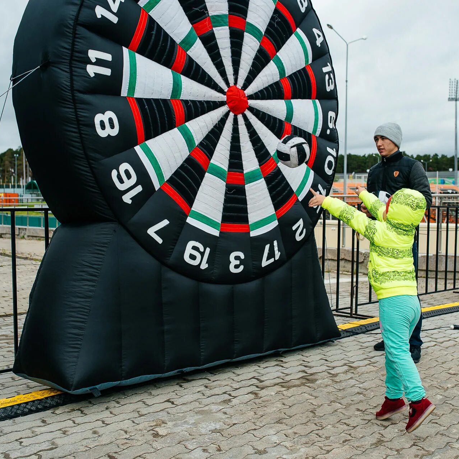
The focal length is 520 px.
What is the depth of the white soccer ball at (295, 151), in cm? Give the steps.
Endpoints: (276, 151), (310, 151)
True size ≈ 29.8 cm
Size in the image = 310 - 276 = 34 px
Depth = focal length × true size / size in the image = 520 × 29.8 / 34 = 455.8 cm
